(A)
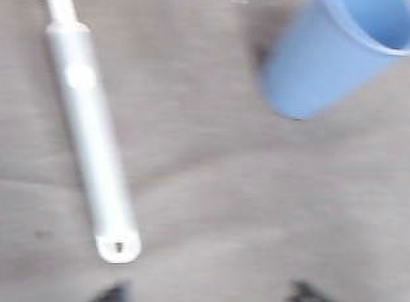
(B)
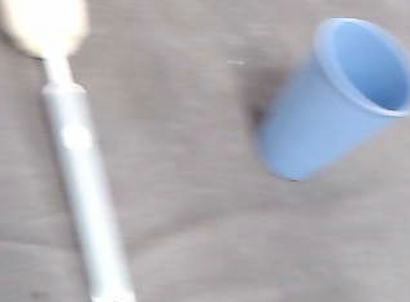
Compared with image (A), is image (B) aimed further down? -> no
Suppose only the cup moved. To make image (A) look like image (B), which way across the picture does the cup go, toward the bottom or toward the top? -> toward the bottom
